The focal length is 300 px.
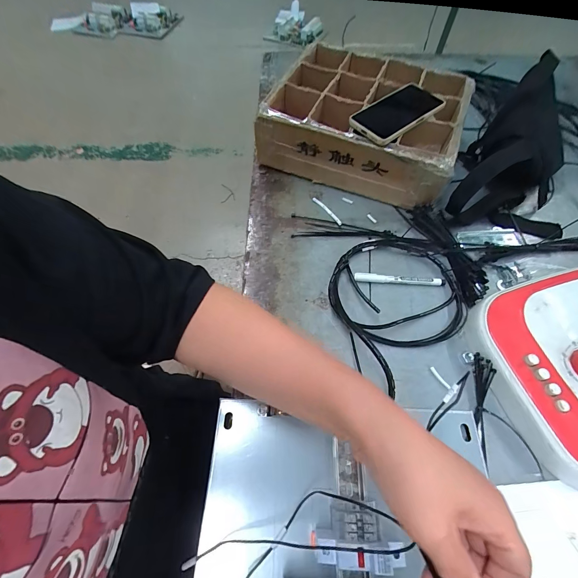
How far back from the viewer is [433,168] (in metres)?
0.454

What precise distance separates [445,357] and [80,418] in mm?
408

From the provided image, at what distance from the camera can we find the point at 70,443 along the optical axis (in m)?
0.167

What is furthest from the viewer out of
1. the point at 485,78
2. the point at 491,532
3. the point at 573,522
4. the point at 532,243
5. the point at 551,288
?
the point at 485,78

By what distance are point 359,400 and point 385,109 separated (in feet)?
1.856

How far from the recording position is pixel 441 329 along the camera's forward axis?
428mm

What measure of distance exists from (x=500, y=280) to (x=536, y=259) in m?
0.089

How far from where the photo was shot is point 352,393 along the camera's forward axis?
0.210 metres

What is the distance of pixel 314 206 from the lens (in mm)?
531

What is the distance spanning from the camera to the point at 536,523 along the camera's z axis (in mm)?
318

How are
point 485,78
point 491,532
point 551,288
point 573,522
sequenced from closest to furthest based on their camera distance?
point 491,532 → point 573,522 → point 551,288 → point 485,78

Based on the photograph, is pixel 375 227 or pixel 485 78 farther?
pixel 485 78

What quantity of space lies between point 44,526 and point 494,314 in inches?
18.59

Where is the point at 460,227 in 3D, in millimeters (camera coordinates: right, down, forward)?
(298, -108, 517)

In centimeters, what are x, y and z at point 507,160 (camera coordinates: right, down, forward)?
(32.8, -19.3, 44.7)

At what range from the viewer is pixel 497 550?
18.6 cm

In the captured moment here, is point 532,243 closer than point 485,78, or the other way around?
point 532,243

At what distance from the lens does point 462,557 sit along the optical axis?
183 millimetres

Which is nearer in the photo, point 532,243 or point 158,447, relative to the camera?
point 158,447

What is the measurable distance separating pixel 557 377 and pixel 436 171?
12.38 inches

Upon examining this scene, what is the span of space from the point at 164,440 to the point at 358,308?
1.024 ft

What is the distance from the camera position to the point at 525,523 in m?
0.318

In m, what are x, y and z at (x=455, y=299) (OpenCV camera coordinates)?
(0.250, 0.016, 0.448)
